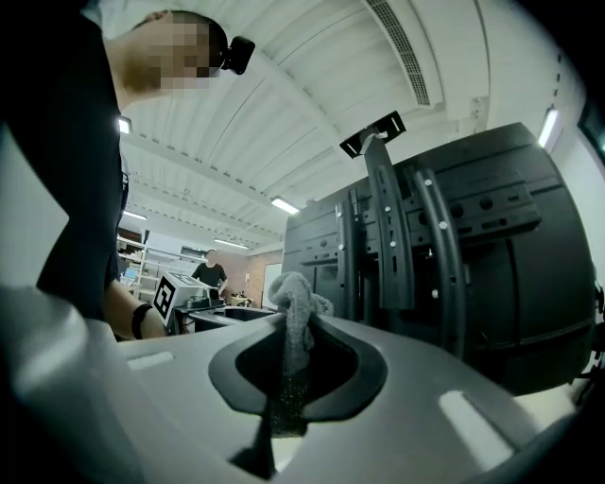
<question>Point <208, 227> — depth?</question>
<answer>The camera is 4.242 m from point <208, 227>.</answer>
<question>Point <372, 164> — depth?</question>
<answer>The camera is 0.377 m from point <372, 164>.</answer>
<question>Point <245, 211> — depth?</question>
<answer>The camera is 3.290 m from point <245, 211>.</answer>
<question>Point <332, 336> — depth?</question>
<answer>The camera is 0.072 m from point <332, 336>.</answer>
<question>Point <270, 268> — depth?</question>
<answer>The camera is 2.937 m from point <270, 268>.</answer>
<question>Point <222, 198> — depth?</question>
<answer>The camera is 2.771 m from point <222, 198>.</answer>
